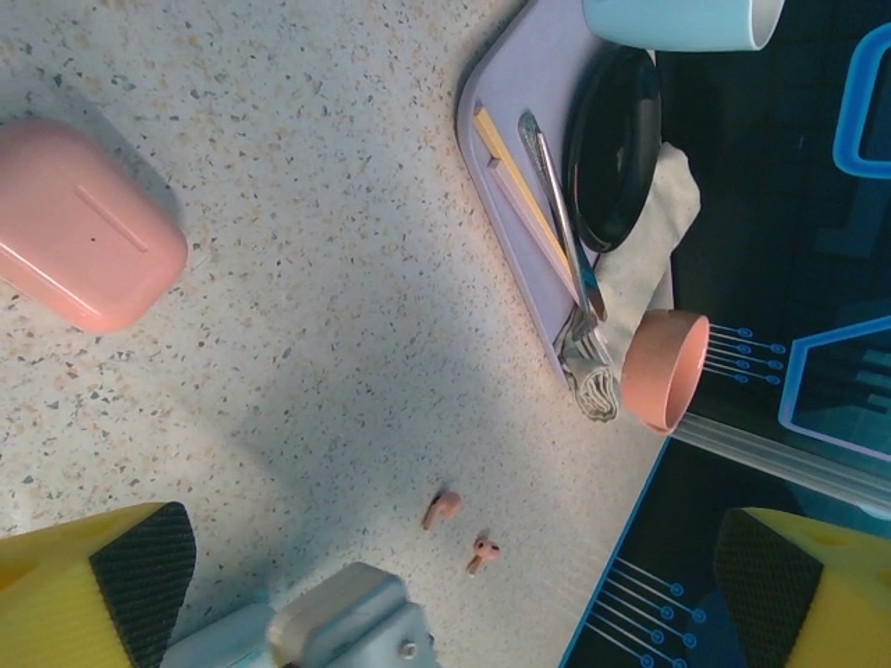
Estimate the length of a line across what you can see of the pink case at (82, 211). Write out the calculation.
Physical span ≈ 4.3 cm
Edge pixels: (11, 283), (122, 172)
Span in the image = √((122 - 11)² + (283 - 172)²) = 157 px
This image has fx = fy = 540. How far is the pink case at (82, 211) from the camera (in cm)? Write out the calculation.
Depth = focal length × physical span / span in the image = 540 × 4.3 / 157 = 14.8 cm
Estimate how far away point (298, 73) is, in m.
0.212
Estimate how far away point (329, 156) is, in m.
0.233
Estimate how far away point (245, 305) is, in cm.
22.1
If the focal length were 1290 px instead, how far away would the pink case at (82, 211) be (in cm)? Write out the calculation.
Depth = focal length × physical span / span in the image = 1290 × 4.3 / 157 = 35.3 cm
